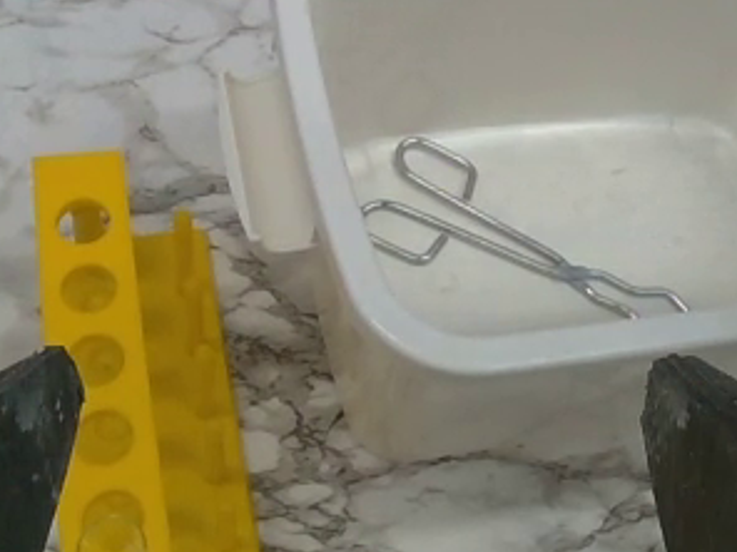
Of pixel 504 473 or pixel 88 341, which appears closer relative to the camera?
pixel 88 341

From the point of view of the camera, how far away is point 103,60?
0.566 meters

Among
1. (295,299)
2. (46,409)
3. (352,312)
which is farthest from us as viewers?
(295,299)

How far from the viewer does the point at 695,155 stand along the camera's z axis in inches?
23.18

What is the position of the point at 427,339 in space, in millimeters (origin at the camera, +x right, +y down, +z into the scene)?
(19, 20, 313)

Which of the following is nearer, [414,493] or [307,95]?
[307,95]

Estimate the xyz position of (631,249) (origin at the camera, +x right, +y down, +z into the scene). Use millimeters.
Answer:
(149, -15, 549)

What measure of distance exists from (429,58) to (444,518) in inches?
9.20

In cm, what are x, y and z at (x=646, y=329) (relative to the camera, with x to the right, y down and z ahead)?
(9.4, 1.8, 32.5)

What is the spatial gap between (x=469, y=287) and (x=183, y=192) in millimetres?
163

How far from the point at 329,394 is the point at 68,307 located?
0.477ft

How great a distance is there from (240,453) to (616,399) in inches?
6.84

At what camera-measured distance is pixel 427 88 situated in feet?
1.734

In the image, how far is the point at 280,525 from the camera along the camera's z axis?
17.97 inches

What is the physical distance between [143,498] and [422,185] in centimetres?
25.5

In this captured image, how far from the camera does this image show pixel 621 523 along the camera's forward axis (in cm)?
47.9

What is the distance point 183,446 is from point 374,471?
93 mm

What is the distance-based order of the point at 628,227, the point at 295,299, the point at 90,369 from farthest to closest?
the point at 628,227, the point at 295,299, the point at 90,369

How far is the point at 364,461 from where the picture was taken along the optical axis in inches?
18.78

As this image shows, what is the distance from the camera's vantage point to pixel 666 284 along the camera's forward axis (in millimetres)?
543

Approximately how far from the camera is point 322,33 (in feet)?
1.527

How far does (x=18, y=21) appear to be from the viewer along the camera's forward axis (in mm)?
571

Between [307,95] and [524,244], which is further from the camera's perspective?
[524,244]
